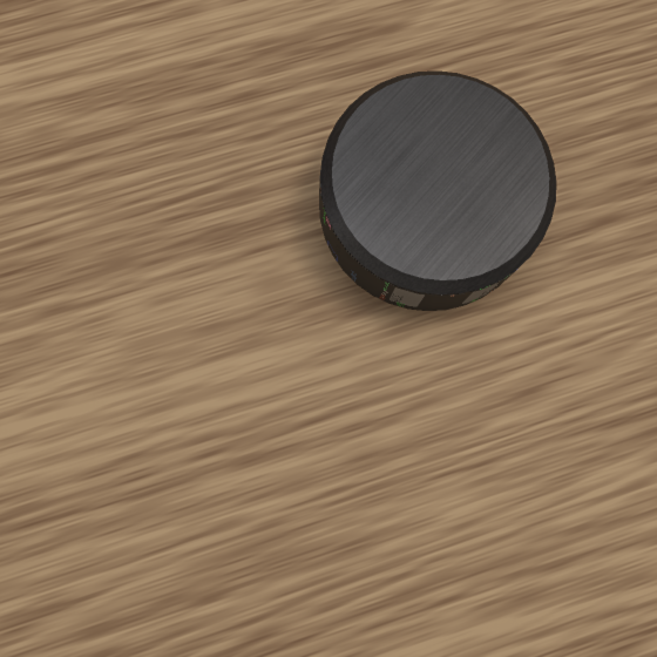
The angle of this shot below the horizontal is 79°.
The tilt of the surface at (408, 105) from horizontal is 0°.
